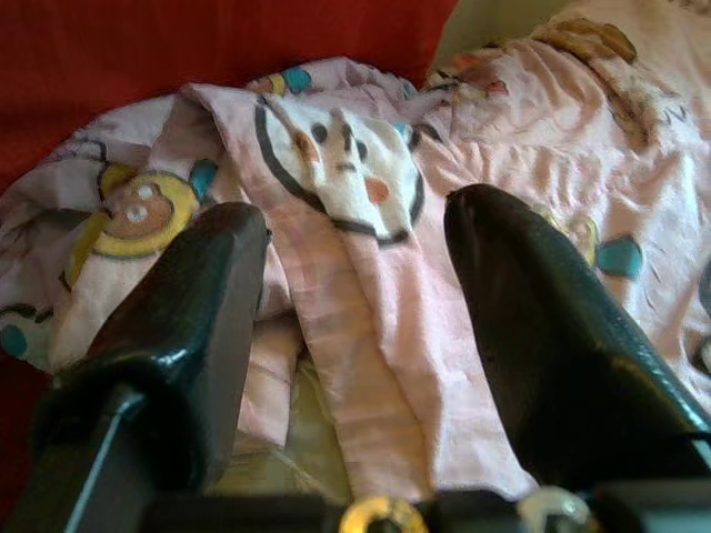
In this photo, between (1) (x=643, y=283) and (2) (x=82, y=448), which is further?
(1) (x=643, y=283)

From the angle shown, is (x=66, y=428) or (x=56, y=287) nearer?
(x=66, y=428)

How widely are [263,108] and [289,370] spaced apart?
0.204 metres

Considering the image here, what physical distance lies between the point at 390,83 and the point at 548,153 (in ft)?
0.883

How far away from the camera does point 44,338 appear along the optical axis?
0.358m

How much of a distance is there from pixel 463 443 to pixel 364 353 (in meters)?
0.086

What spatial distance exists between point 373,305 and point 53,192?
0.284 metres

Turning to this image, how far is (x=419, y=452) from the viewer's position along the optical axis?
282mm

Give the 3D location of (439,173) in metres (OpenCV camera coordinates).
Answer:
(0.082, -0.082, 0.412)

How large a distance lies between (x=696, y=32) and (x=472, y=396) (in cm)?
82.2

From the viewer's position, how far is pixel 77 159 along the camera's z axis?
37.2cm

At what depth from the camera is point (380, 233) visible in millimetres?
334

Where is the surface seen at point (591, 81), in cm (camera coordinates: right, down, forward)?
(33.8, -25.3, 61.5)

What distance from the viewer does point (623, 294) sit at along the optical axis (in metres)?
0.353

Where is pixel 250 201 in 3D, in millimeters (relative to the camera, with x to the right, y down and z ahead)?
(-73, -44, 324)

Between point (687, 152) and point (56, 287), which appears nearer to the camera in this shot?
point (56, 287)

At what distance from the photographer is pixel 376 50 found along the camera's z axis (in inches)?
23.17

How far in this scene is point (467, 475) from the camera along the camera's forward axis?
0.274m

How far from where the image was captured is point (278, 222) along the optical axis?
0.320 m

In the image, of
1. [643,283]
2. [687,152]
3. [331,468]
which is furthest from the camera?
[687,152]

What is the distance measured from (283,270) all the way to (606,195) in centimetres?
30.9

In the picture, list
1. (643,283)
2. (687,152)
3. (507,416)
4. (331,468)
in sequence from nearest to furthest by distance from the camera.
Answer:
(507,416)
(331,468)
(643,283)
(687,152)

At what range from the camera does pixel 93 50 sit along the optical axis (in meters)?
0.350
